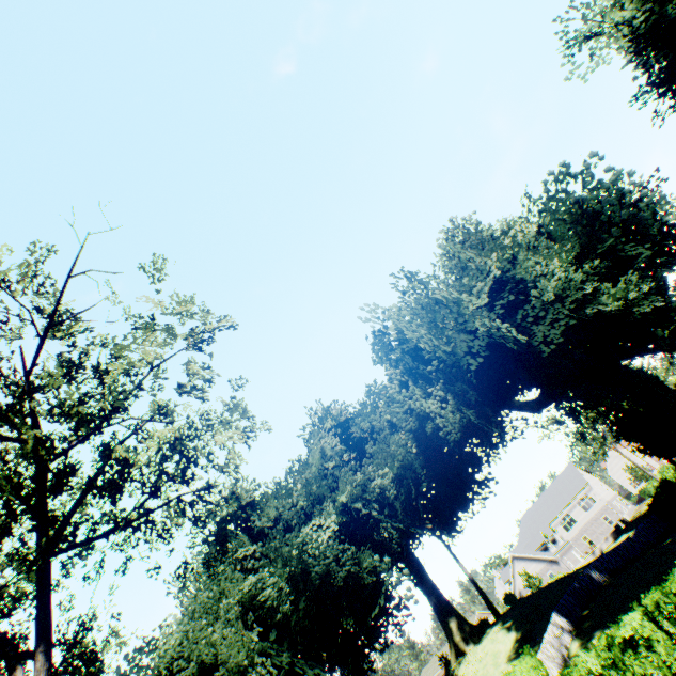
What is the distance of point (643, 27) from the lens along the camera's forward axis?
17767 mm

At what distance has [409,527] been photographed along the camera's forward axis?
1454 inches

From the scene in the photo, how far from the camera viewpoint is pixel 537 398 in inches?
1028

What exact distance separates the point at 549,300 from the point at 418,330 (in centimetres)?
735

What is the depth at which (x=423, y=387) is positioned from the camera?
26.0 m

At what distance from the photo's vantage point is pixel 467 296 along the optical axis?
20417mm

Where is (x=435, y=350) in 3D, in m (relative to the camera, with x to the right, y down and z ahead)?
(5.18, 0.67, 18.01)

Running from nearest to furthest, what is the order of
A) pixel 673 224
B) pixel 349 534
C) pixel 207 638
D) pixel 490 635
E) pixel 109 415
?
pixel 109 415 < pixel 673 224 < pixel 207 638 < pixel 349 534 < pixel 490 635

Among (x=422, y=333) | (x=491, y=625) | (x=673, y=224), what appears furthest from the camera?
(x=491, y=625)

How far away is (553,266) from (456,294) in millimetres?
5167

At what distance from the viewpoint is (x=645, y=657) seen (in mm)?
10234

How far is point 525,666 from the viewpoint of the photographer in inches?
698

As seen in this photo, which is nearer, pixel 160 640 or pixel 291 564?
pixel 291 564

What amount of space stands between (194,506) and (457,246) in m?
25.0

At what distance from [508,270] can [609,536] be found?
52899mm

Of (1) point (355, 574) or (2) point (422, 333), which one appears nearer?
(2) point (422, 333)

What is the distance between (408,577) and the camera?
2773 cm

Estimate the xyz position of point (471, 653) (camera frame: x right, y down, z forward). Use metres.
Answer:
(12.77, 29.95, 32.37)

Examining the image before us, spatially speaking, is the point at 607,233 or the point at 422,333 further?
the point at 607,233

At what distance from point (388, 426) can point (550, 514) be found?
41818 mm

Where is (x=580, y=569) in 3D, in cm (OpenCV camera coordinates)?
(2660, 2533, 3715)

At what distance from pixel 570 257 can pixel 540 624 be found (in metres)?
29.3

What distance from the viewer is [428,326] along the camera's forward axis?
17.9m
